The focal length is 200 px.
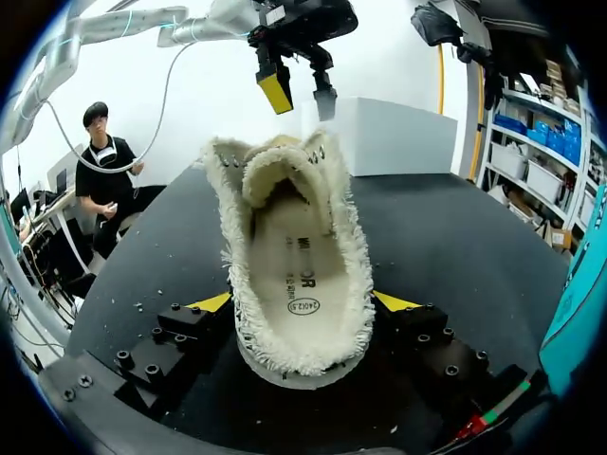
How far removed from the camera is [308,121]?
0.531 meters

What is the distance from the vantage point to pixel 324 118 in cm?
23.4

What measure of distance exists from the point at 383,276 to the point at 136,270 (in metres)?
0.233

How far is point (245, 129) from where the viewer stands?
1331mm

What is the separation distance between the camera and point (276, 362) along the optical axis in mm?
64

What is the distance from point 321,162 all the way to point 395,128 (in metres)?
0.280

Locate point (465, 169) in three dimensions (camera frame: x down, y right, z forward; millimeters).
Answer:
(-589, 1687, 1543)

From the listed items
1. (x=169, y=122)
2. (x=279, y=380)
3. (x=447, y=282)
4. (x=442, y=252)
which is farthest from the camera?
(x=169, y=122)

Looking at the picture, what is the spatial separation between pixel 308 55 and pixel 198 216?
0.257m

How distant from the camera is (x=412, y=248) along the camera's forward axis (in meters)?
0.170

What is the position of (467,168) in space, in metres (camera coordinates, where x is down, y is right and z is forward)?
(-0.599, 1.707, 1.528)

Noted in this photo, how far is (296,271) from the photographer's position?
0.382 feet

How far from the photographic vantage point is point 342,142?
354 mm

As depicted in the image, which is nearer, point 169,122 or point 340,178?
point 340,178

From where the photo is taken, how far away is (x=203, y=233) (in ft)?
0.659

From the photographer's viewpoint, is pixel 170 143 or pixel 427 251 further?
pixel 170 143

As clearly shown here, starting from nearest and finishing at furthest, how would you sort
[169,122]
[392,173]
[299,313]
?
[299,313] → [392,173] → [169,122]

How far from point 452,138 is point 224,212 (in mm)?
498

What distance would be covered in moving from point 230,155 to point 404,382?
0.586ft

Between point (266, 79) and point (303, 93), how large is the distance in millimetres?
1405

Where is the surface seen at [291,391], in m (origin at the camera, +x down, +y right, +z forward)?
(0.086, -0.007, 0.077)

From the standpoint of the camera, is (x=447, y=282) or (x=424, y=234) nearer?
(x=447, y=282)

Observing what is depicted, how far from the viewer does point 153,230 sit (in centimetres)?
20.8
